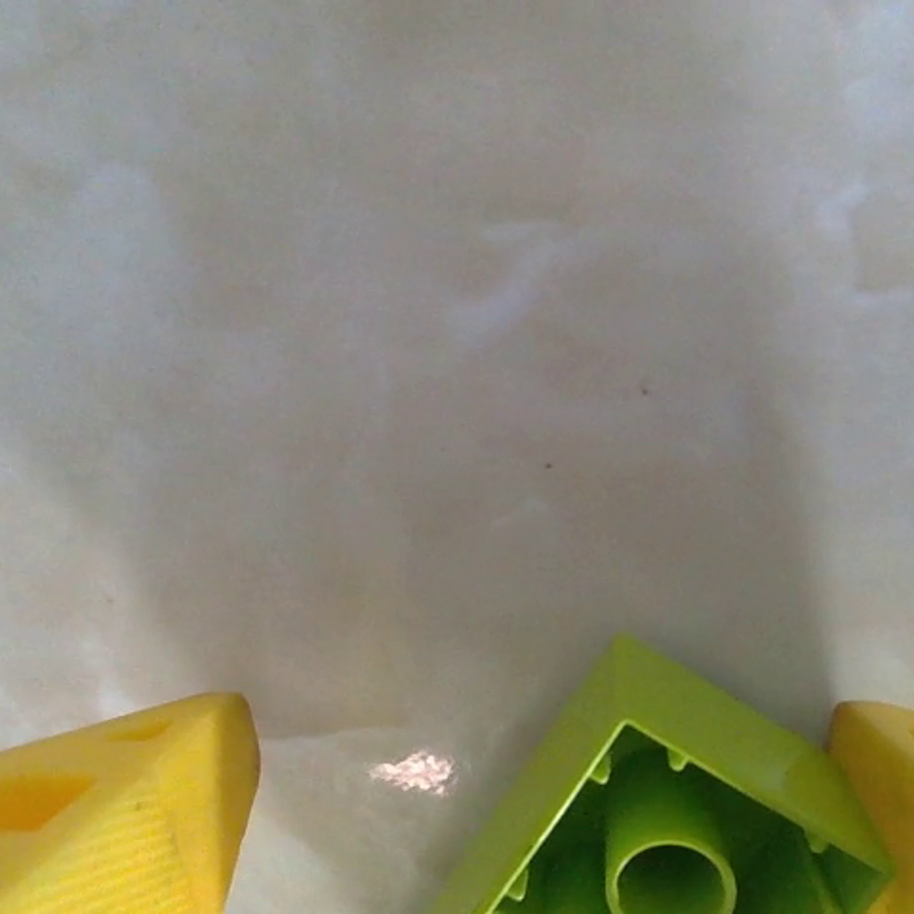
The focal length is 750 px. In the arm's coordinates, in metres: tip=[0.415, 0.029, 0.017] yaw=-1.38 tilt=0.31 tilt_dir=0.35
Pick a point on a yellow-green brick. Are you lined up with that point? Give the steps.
Yellow-green brick: pixel (669, 819)
Spot straight below the gripper: (538, 736)
Error right in the picture ≈ 0.015 m
Error up in the picture ≈ -0.002 m
Picture right, in the arm's axes = (cos(yaw), sin(yaw)) = (cos(-1.38), sin(-1.38)) = (0.190, -0.982)
Picture up, in the arm's axes = (-sin(yaw), cos(yaw)) = (0.982, 0.190)
Move = error right * picture right + error up * picture up = 0.015 * (0.190, -0.982) + (-0.002) * (0.982, 0.190) = (0.001, -0.015) m
Goal = tip + move = (0.415, 0.029) + (0.001, -0.015) = (0.416, 0.014) m
Length of the move = sqrt(0.001^2 + (-0.015)^2) = 0.015 m
Lined up (within 0.02 m)? 0.015 < 0.02, so yes
